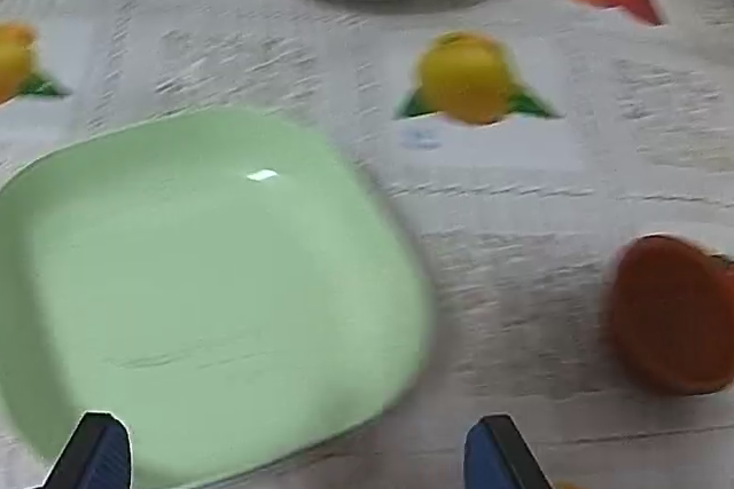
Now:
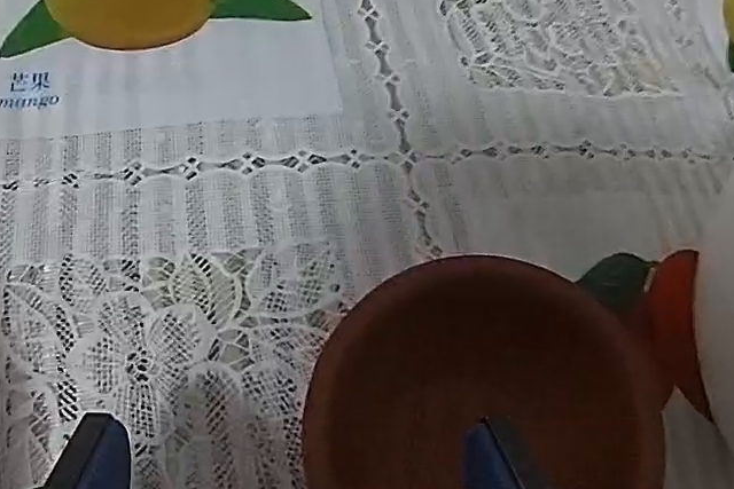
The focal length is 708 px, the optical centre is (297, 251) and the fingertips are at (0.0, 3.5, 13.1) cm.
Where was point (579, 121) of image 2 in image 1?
[700, 185]
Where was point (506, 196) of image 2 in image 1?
[668, 221]
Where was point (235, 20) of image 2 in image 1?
[523, 114]
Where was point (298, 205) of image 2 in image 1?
[569, 215]
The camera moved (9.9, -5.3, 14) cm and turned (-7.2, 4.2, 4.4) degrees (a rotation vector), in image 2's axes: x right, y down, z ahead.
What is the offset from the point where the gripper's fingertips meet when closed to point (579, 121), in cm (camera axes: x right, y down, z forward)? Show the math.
In image 1: (700, 185)
Lens distortion: too large to triangulate
Depth by eye ≈ 19.1 cm
Right of the camera ≈ 8.2 cm
Down from the camera ≈ -3.8 cm
Offset = (right, down, depth) − fingertips = (8.2, -3.8, 19.1) − (0.0, 3.5, 13.1) = (8.2, -7.3, 6.0) cm
Between the fingers? no
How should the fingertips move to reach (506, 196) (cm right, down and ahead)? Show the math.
In image 1: (668, 221)
Lens distortion: too large to triangulate
Depth by eye ≈ 17.6 cm
Right of the camera ≈ 5.4 cm
Down from the camera ≈ -1.4 cm
Offset = (right, down, depth) − fingertips = (5.4, -1.4, 17.6) − (0.0, 3.5, 13.1) = (5.4, -4.9, 4.5) cm
Between the fingers? no
